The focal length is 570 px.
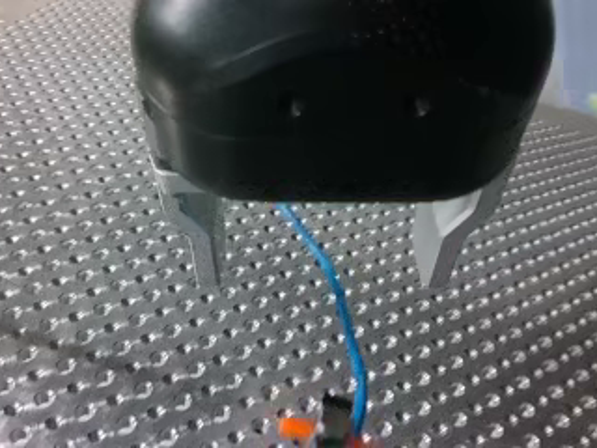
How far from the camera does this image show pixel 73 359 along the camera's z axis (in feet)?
0.92

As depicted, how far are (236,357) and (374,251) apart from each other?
14.2 cm

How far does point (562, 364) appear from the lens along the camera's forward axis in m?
0.36

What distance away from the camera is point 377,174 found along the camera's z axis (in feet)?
0.30

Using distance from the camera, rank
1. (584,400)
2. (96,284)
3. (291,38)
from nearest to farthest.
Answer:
(291,38) < (96,284) < (584,400)

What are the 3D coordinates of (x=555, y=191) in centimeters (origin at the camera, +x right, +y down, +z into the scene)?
(23.6, -3.0, 53.5)

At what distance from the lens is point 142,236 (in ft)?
1.18

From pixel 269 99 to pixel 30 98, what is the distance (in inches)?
17.28

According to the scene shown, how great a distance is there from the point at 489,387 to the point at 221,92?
0.30m

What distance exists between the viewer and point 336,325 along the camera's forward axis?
0.34 meters

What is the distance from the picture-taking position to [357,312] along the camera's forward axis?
0.36m

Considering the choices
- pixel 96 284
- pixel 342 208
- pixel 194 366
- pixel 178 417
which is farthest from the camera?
pixel 342 208

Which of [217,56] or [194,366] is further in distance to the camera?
[194,366]

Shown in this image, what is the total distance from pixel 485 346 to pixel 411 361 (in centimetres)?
5.9

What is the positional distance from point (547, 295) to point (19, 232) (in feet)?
1.17

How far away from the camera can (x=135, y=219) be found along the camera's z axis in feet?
1.22

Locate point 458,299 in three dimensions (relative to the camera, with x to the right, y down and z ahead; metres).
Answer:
(0.106, 0.051, 0.383)

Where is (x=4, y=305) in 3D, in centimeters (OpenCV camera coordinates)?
(-15.5, 4.3, 29.5)

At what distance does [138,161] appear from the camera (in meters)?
0.42

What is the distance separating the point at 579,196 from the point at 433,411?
32.2 cm

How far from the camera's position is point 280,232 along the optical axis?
39.5cm

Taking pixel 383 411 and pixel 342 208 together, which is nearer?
pixel 383 411
